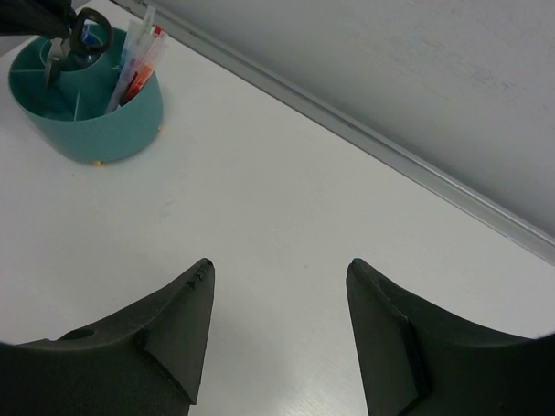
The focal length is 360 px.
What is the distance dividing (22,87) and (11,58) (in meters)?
0.181

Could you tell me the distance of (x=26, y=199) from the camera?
1.401 feet

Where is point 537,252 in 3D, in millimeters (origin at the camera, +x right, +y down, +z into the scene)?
(334, 58, 450)

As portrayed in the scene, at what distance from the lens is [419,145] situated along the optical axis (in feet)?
1.687

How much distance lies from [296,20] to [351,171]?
220 mm

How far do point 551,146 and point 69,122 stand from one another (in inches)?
20.78

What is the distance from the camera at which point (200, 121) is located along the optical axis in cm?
49.5

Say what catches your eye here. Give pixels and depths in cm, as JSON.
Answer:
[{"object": "pens", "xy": [136, 57], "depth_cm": 37.3}]

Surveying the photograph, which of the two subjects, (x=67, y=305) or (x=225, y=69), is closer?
(x=67, y=305)

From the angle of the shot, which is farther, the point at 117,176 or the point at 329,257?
the point at 117,176

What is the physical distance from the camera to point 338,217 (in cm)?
44.4

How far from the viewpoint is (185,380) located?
4.02 inches

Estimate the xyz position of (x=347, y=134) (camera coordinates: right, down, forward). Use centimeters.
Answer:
(10.2, -10.6, 51.9)

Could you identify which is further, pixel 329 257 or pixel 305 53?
pixel 305 53

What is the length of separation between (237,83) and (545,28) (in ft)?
1.211

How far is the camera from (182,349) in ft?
0.329

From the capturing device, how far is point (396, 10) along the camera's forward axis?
40.1 cm

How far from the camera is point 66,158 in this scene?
455mm
